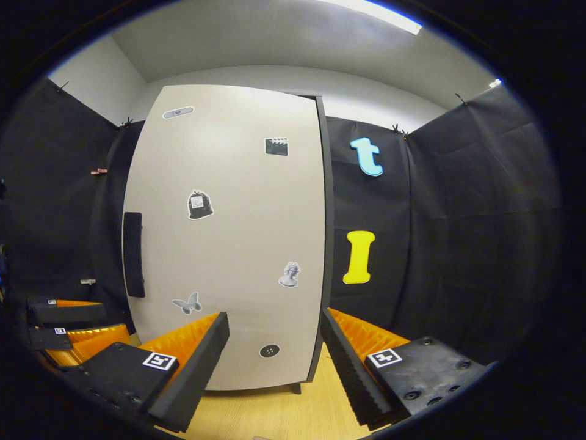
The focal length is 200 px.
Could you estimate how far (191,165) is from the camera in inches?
11.19

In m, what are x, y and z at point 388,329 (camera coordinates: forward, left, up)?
(0.949, -0.631, -0.769)

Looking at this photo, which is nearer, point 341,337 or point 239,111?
point 341,337

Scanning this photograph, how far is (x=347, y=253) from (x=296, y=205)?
0.684 meters

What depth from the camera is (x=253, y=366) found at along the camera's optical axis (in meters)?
0.282

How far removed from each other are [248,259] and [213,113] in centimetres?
31.7

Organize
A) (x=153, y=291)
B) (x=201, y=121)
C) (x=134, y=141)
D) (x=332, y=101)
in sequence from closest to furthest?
(x=153, y=291), (x=201, y=121), (x=134, y=141), (x=332, y=101)

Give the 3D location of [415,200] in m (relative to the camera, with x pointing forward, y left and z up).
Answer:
(0.971, -0.714, 0.128)

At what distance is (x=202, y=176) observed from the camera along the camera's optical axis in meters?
0.288

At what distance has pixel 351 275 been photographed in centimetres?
92.3

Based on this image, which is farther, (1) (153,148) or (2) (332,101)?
(2) (332,101)

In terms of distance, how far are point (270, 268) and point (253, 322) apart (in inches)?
4.65

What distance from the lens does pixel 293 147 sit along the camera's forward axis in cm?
34.0

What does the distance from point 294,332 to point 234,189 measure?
315mm

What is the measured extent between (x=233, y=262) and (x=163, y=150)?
0.256 metres

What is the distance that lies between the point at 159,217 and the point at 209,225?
3.47 inches

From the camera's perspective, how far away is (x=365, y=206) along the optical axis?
0.959m

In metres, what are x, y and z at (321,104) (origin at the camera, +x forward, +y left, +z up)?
(0.380, -0.075, 0.305)

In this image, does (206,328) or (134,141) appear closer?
(206,328)

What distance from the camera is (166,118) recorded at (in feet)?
0.897

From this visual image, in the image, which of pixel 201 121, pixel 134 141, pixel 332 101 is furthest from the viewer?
pixel 332 101

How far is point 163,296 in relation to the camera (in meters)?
0.250

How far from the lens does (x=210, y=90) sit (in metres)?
0.306
